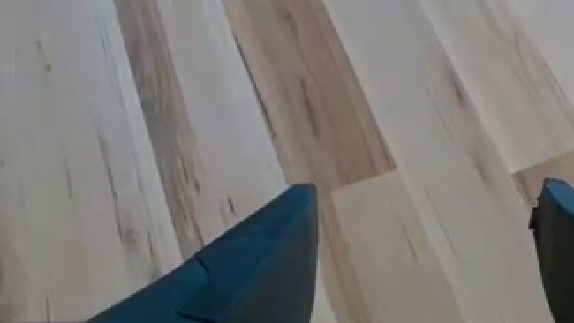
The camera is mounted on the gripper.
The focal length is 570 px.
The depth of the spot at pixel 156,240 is 22.0 centimetres.
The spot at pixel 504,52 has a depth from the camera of 25.1 centimetres.
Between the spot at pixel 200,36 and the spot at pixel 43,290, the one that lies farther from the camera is the spot at pixel 200,36.
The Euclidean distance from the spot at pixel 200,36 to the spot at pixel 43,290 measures 11.4 centimetres.
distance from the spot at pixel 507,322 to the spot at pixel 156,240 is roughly 13.2 centimetres
